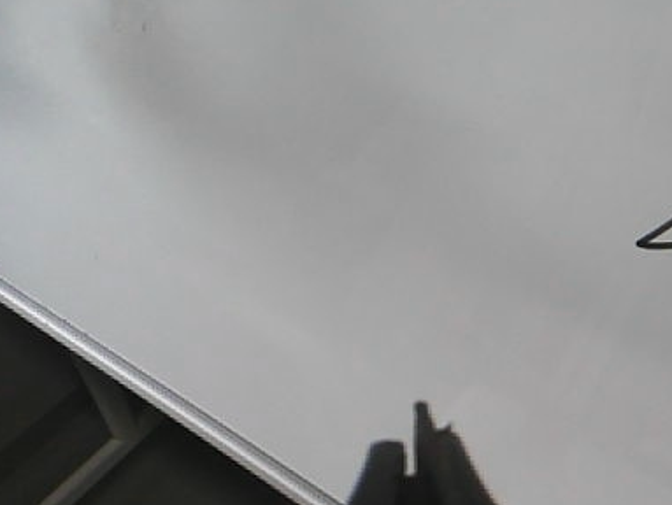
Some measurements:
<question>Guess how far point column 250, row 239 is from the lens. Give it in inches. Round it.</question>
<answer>about 21 inches</answer>
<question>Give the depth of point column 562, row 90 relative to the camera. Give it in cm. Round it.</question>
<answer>about 39 centimeters</answer>
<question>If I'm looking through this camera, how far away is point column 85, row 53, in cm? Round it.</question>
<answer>about 58 centimeters</answer>
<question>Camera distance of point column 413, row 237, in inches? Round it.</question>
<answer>about 18 inches</answer>
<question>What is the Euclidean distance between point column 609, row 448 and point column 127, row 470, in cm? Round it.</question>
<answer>about 107 centimeters</answer>
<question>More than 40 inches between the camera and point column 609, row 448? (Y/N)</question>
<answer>N</answer>
